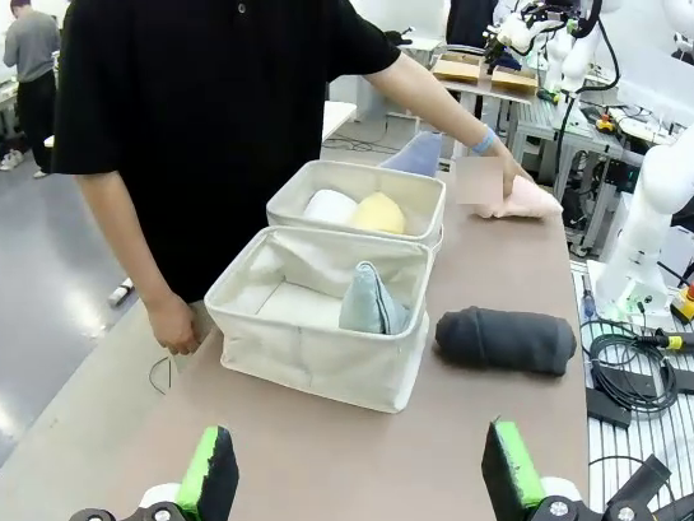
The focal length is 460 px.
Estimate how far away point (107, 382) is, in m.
1.71
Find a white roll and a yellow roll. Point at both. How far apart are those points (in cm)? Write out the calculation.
White roll: at (331, 206), depth ≈ 86.6 cm
Yellow roll: at (380, 212), depth ≈ 86.6 cm
Offset across the image ≈ 9.3 cm
Depth offset = 86.6 - 86.6 = 0.0 cm
Total distance = sqrt(offset across the image^2 + depth offset^2) = sqrt(9.3^2 + 0.0^2) = 9.3 cm
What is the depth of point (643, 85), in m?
1.88
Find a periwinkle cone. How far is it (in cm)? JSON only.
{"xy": [417, 156], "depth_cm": 94.4}
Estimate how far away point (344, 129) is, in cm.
382.3
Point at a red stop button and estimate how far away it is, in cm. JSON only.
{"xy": [686, 299], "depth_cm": 96.8}
